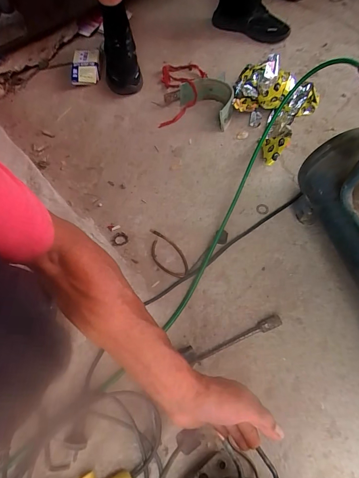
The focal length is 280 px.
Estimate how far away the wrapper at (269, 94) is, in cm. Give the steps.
Opposite edges: (316, 91), (262, 156)
Actual size ≈ 22.3 cm
Size in pixels = √((316 - 262)² + (156 - 91)²) = 85 px
Distance from the camera = focal length · actual size / size in pixels = 280 · 22.3 / 85 = 73.5 cm
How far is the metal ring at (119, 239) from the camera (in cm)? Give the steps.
Opposite edges: (111, 239), (128, 239)
Actual size ≈ 3.9 cm
Size in pixels = 128 - 111 = 17 px
Distance from the camera = focal length · actual size / size in pixels = 280 · 3.9 / 17 = 64.2 cm
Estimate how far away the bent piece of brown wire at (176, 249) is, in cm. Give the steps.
Opposite edges: (150, 230), (183, 276)
Actual size ≈ 12.6 cm
Size in pixels = √((183 - 150)² + (276 - 230)²) = 57 px
Distance from the camera = focal length · actual size / size in pixels = 280 · 12.6 / 57 = 61.9 cm
